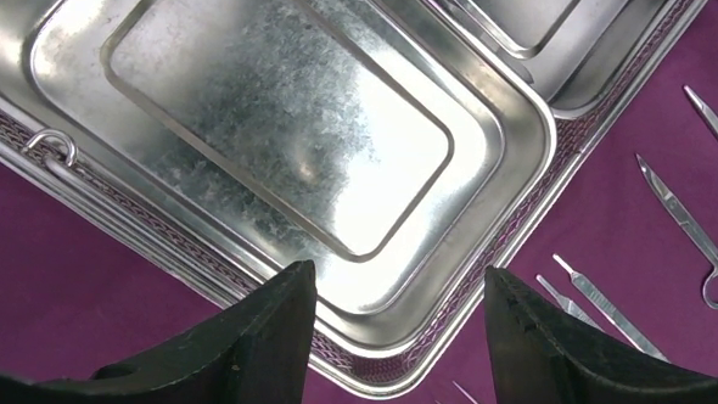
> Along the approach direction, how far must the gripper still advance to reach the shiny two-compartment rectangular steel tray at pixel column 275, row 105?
Estimated 13.8 cm.
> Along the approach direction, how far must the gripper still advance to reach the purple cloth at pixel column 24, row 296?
Estimated 5.2 cm.
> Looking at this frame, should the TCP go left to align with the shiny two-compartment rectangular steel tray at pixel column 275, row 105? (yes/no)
Yes
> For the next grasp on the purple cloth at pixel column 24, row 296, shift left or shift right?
I'd say left.
